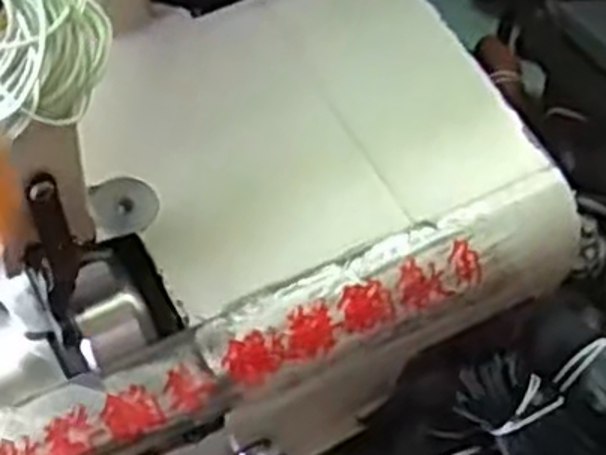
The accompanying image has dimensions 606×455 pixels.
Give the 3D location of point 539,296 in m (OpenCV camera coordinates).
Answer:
(0.134, 0.041, 0.572)

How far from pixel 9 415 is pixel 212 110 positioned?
0.676 feet

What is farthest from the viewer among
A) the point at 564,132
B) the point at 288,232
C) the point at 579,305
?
the point at 564,132

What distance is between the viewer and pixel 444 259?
50.6 centimetres

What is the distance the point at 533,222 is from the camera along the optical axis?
20.45 inches

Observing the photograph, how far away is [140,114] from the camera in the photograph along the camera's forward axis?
535mm

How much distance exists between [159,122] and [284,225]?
0.10m

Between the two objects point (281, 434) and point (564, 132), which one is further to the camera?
point (564, 132)

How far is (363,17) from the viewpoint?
0.59 meters

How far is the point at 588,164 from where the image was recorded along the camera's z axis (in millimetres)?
639

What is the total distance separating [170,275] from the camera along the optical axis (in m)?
0.48

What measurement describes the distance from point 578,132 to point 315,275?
27.4cm

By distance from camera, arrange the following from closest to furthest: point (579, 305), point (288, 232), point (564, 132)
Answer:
point (288, 232) < point (579, 305) < point (564, 132)

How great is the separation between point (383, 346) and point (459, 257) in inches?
2.37

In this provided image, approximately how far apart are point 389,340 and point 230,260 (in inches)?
3.67

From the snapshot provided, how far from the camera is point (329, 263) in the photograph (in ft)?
1.63

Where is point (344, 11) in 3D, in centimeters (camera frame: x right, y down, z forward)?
(2.2, -12.8, 59.0)

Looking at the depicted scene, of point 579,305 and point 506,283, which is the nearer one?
point 506,283

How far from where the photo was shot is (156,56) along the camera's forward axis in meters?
0.55

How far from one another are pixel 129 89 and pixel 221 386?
184mm

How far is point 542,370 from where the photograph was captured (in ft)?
1.88

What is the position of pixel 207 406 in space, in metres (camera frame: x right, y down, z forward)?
(-0.047, 0.088, 0.461)

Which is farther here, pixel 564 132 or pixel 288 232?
pixel 564 132
